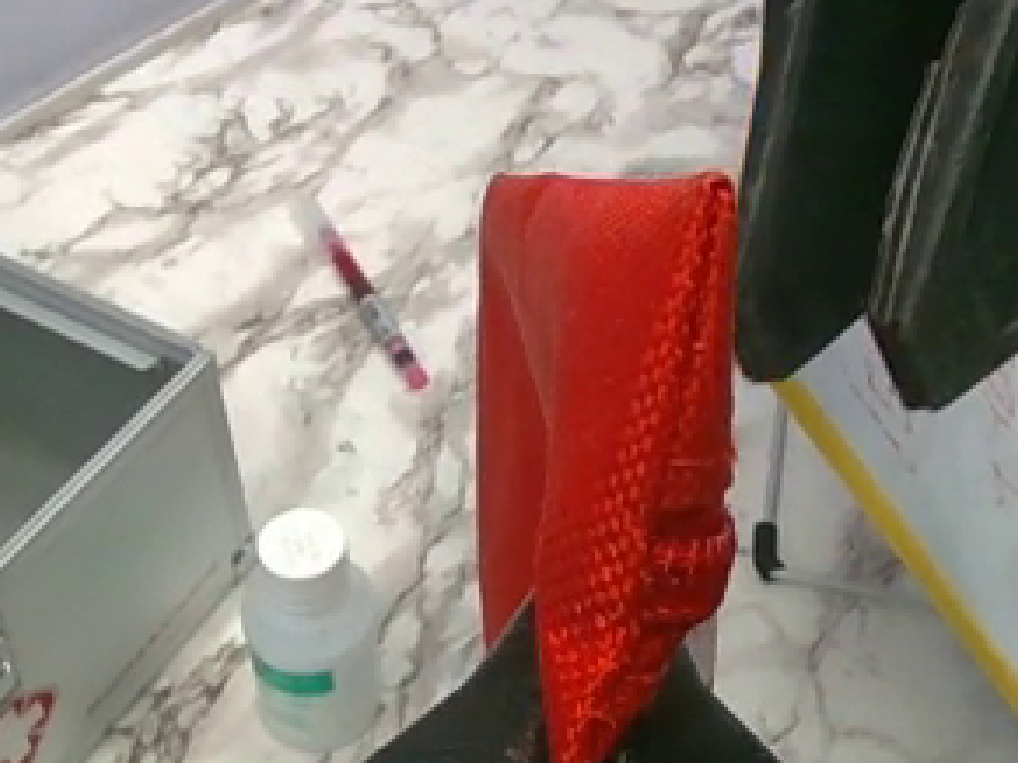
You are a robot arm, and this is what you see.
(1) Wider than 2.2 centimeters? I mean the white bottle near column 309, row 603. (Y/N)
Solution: Y
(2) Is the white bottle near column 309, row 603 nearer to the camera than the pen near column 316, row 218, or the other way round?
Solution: white bottle
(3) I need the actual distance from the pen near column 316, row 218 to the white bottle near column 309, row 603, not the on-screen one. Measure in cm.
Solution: 31.0
